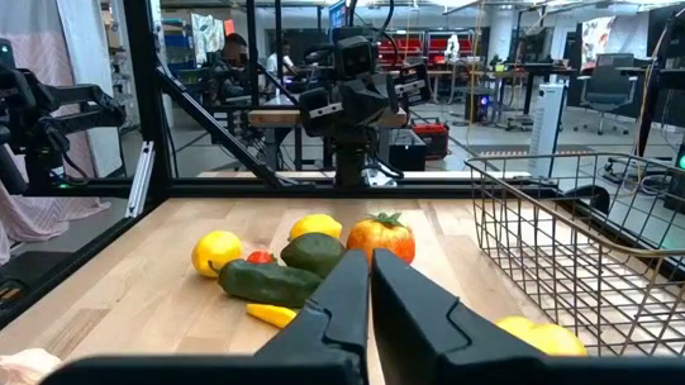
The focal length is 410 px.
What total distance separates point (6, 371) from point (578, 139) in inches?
167.70

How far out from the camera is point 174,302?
427 mm

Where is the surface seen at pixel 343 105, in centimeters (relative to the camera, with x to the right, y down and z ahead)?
(0.1, -12.0, 57.4)

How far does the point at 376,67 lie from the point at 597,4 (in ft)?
15.835

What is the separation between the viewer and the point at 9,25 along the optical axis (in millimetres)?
2457

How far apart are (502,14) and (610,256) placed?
186.12 inches

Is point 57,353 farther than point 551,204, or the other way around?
point 551,204

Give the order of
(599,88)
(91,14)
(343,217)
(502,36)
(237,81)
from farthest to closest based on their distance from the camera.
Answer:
(502,36) → (599,88) → (91,14) → (237,81) → (343,217)

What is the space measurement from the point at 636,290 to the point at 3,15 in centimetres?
330.2

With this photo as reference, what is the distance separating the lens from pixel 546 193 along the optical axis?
0.736 metres

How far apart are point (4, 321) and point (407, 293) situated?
48.2cm

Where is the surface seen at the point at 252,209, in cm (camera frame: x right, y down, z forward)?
(-15.9, 3.0, 71.4)

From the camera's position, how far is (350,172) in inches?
29.90

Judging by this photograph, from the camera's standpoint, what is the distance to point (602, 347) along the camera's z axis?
1.213 ft

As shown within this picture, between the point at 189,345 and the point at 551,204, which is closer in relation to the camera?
the point at 189,345

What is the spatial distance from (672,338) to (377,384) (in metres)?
0.276

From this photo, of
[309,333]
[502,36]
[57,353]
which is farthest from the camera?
[502,36]

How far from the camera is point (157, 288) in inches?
17.95

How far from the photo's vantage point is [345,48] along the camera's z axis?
22.76 inches

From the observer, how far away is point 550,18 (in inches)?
179.73

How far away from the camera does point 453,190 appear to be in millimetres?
766

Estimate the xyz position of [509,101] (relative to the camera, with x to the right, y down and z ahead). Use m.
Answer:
(1.866, -1.012, 4.704)

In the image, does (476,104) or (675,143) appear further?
(476,104)
